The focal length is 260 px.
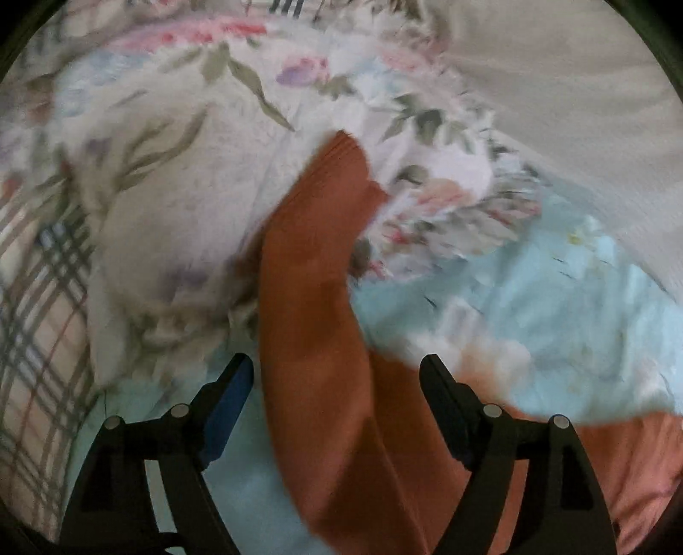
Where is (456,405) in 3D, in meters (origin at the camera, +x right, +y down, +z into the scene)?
(0.041, 0.040, 0.078)

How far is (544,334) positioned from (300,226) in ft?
0.76

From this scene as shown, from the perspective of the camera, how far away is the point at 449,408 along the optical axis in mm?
82

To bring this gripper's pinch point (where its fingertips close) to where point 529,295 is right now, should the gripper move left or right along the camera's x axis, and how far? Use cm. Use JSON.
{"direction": "right", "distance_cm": 19.0}

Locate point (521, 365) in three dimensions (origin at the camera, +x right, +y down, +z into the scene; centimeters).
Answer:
(15.7, 6.5, 17.8)

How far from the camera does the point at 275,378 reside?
0.11 metres

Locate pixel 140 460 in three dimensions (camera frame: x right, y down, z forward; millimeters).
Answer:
(-65, 57, 55)

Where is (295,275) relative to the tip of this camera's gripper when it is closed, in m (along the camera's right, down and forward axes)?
(-0.021, -0.042, 0.008)

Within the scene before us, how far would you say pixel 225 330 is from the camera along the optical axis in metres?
0.16

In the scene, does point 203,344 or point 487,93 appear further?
point 487,93

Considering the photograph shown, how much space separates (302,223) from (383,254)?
0.256ft

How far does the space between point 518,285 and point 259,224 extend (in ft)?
0.78

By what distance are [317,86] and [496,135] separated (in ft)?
1.01

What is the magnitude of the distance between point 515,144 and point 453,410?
0.40 m

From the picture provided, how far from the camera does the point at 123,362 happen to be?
0.14 meters

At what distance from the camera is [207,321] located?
0.15m

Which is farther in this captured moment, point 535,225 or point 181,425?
point 535,225

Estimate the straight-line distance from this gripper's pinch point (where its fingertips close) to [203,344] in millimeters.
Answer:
86

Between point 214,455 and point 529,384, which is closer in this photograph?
point 214,455

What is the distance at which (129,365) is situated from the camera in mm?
143

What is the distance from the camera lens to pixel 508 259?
0.756 feet

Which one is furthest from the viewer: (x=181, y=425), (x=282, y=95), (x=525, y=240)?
(x=525, y=240)

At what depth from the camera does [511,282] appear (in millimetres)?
218

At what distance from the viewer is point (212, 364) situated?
14.7 centimetres

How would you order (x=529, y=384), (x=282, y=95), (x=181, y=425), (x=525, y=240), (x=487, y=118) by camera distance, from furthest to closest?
(x=487, y=118), (x=525, y=240), (x=529, y=384), (x=282, y=95), (x=181, y=425)

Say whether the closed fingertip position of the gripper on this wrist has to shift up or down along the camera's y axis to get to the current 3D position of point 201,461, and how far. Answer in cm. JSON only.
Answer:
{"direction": "down", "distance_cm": 1.8}

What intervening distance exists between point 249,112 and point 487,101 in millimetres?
355
